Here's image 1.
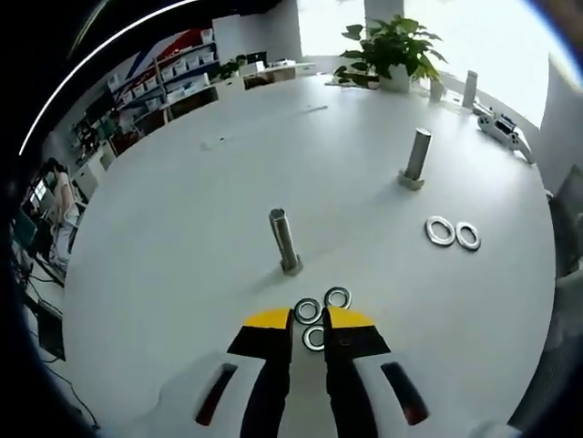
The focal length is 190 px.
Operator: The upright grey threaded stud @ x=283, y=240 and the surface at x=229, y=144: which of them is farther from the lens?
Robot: the surface at x=229, y=144
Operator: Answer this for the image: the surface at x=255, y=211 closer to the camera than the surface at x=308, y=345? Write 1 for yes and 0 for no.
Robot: 0
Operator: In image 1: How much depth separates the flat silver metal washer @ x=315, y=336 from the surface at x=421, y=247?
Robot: 34 mm
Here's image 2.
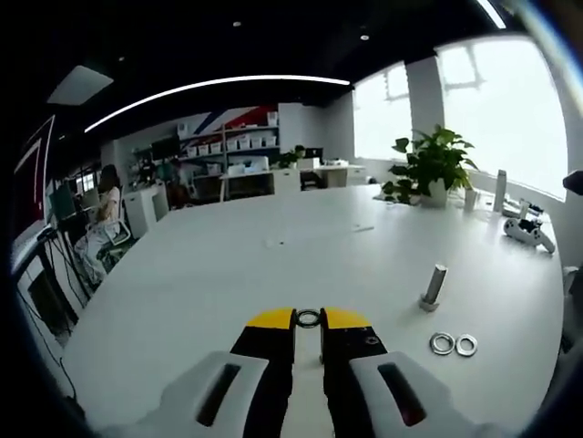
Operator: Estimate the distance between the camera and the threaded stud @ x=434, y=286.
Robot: 193 mm
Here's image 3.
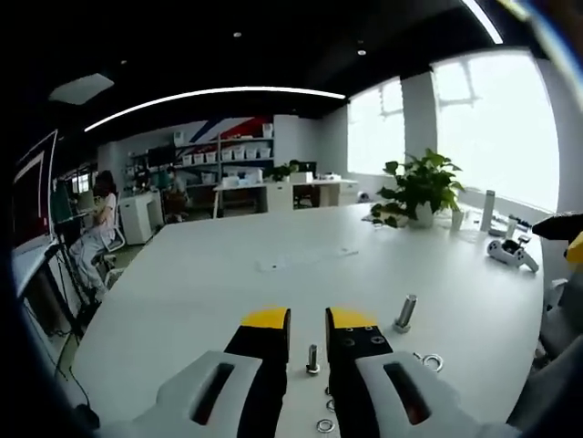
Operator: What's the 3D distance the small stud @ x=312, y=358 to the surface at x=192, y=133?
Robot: 5423 mm
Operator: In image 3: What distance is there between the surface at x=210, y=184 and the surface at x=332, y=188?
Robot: 2962 mm
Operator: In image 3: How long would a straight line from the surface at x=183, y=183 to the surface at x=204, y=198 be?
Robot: 744 mm
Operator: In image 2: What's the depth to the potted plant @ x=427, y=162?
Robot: 602 mm
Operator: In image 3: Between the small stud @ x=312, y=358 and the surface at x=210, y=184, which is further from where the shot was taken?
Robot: the surface at x=210, y=184
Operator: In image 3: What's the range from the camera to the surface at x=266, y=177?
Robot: 3689 mm
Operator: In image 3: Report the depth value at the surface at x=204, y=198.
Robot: 4401 mm
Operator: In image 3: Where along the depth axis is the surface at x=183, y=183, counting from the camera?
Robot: 4131 mm
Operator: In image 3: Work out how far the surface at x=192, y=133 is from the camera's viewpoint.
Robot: 4030 mm
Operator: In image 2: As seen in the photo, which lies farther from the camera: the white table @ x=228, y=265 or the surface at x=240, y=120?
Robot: the surface at x=240, y=120
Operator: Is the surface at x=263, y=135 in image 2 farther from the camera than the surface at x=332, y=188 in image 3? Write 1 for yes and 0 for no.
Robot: 1
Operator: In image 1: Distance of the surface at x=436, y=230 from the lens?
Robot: 147 mm
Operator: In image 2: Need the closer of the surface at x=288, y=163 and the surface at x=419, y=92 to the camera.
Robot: the surface at x=419, y=92
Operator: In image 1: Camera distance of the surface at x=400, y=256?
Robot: 136 mm
